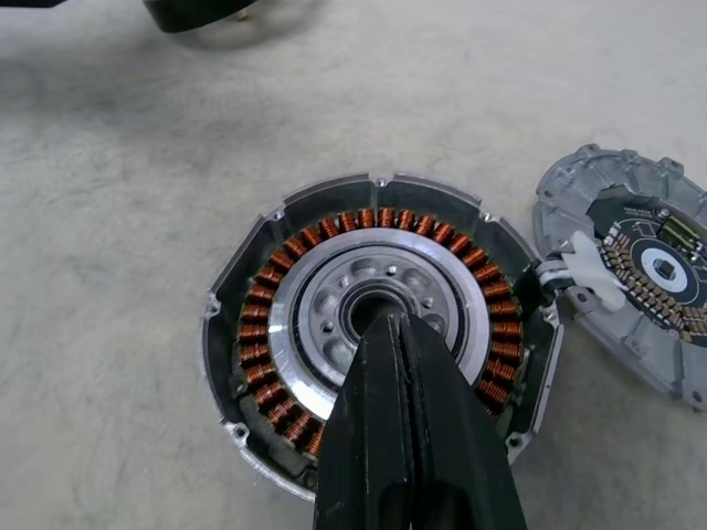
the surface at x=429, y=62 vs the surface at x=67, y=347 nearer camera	surface at x=67, y=347
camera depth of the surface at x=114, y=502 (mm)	117
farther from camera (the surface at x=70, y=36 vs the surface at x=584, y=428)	surface at x=70, y=36
